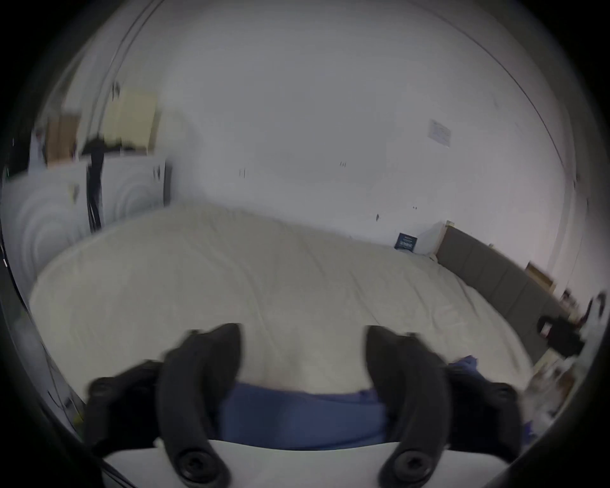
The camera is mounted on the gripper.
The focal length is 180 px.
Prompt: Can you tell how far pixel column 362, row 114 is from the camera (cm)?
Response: 93.9 cm.

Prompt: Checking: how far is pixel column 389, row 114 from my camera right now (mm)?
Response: 923 mm.

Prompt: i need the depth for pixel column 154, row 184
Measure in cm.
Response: 90.5 cm.

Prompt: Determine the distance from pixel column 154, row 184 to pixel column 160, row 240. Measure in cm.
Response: 73.3 cm.

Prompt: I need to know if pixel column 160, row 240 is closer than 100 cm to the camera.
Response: Yes.

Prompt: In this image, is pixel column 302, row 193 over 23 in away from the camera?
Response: Yes.

